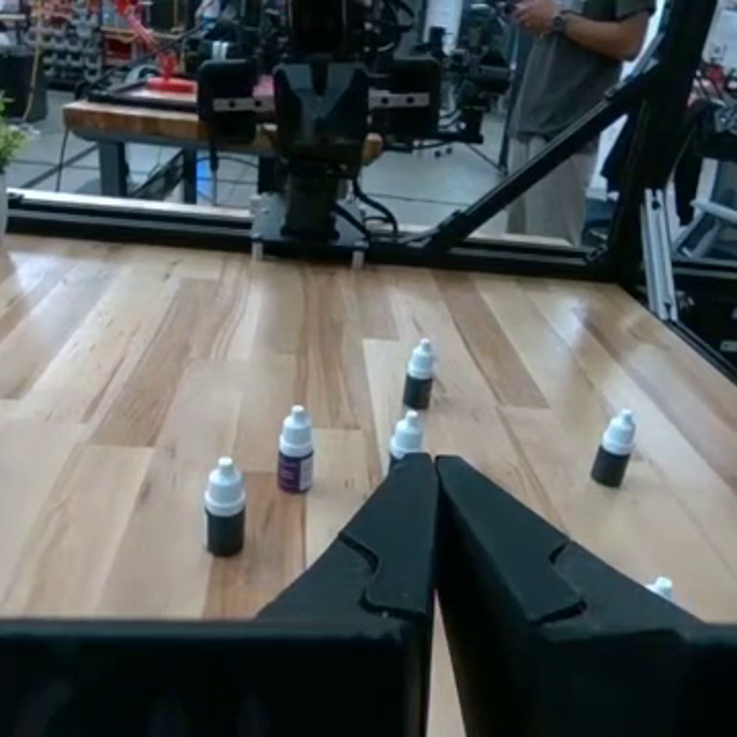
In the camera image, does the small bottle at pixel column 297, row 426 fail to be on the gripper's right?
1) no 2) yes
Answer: 2
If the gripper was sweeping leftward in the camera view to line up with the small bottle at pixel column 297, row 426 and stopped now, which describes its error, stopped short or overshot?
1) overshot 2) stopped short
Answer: 2
